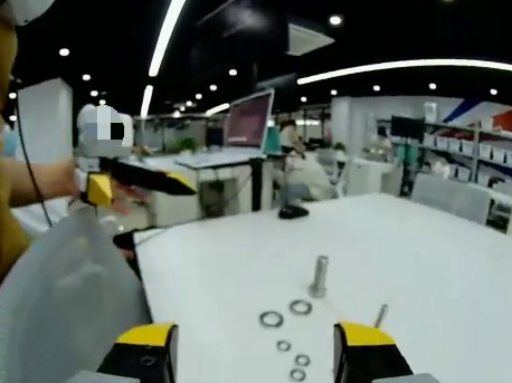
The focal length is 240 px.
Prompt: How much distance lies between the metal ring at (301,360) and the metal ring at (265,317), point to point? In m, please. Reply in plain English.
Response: Looks like 0.089 meters.

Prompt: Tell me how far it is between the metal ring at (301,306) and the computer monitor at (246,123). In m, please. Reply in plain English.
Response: Looks like 0.831 meters.

